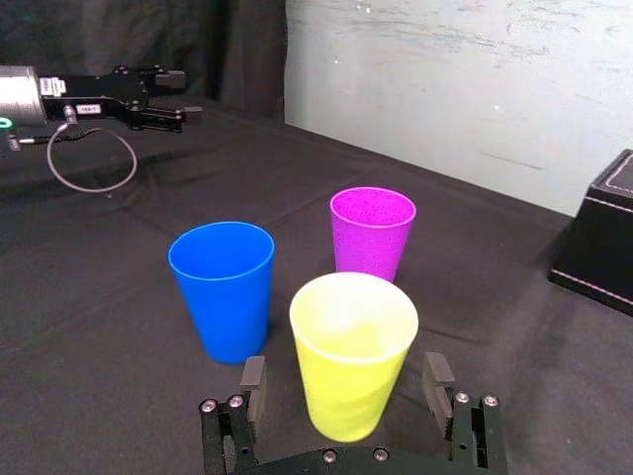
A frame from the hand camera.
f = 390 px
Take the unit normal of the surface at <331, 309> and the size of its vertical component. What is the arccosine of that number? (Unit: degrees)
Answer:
77
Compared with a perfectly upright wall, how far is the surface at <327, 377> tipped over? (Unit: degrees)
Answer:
8
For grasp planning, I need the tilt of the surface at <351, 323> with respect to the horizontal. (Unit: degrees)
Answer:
76
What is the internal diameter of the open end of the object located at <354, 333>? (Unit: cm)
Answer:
6.0
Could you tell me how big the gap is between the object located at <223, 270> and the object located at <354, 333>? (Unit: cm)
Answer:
3.1
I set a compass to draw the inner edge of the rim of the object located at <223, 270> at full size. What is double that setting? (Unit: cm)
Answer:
6.1
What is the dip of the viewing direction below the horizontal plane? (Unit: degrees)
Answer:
33
